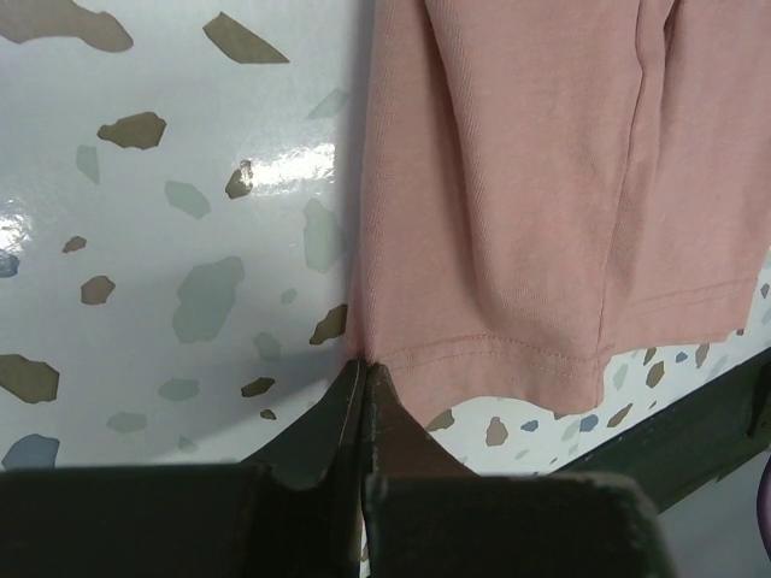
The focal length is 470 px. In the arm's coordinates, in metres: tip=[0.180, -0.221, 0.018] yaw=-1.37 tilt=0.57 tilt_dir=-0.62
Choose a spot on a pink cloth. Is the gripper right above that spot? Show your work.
Pink cloth: at (566, 201)
Where the gripper would land: (354, 352)
Error right in the image ≈ 0.073 m
Error up in the image ≈ 0.046 m
Image right, in the arm's axes = (cos(yaw), sin(yaw)) = (cos(-1.37), sin(-1.37)) = (0.199, -0.980)
Image up, in the arm's axes = (-sin(yaw), cos(yaw)) = (0.980, 0.199)
Move = error right × image right + error up × image up = 0.073 × (0.199, -0.980) + 0.046 × (0.980, 0.199) = (0.060, -0.062) m
Target = tip + move = (0.180, -0.221) + (0.060, -0.062) = (0.240, -0.283) m
Length of the move = √(0.060² + (-0.062)²) = 0.086 m
Lined up (within 0.02 m)? 0.086 ≥ 0.02, so no
